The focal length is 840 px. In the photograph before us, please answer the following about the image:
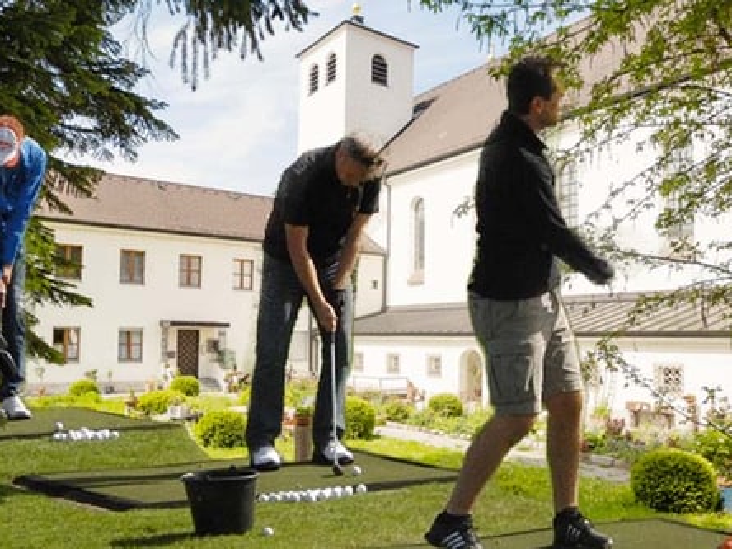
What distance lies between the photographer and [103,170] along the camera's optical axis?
355 centimetres

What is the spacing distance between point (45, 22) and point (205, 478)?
1.47 m

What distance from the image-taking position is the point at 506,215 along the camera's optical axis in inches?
76.8

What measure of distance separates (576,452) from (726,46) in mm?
1595

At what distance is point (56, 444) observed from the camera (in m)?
4.29

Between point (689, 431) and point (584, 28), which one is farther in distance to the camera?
point (689, 431)

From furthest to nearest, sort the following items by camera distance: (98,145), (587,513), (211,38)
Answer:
(587,513), (98,145), (211,38)

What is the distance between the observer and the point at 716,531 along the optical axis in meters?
2.92

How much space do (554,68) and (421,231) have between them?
759cm

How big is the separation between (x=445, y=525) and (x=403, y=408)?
9.88m

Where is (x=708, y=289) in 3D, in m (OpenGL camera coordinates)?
(1.29, -0.06, -3.19)

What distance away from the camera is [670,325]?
10224 mm

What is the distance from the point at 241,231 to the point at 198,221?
73.1 inches

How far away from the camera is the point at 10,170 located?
2243 millimetres

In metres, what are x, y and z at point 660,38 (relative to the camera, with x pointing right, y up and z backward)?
(0.95, 0.76, -2.74)

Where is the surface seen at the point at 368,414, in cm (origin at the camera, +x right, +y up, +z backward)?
(3, -151, -907)

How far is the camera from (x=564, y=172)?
314 centimetres

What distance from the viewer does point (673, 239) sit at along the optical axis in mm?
3279

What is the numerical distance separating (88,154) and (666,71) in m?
2.11

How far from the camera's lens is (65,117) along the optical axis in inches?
112

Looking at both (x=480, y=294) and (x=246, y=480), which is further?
(x=246, y=480)

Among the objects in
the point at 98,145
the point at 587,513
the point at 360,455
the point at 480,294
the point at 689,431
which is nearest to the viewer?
the point at 480,294
